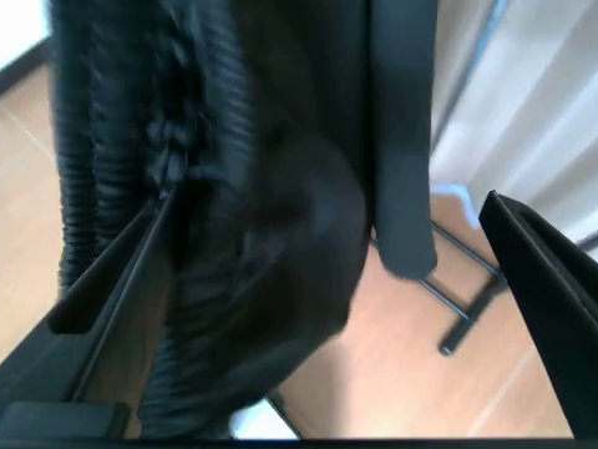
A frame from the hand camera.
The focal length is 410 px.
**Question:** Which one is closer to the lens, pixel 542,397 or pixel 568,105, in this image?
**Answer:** Pixel 568,105.

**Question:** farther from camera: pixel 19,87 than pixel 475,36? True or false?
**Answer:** True.

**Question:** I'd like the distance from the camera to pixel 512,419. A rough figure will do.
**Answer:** 106 centimeters.

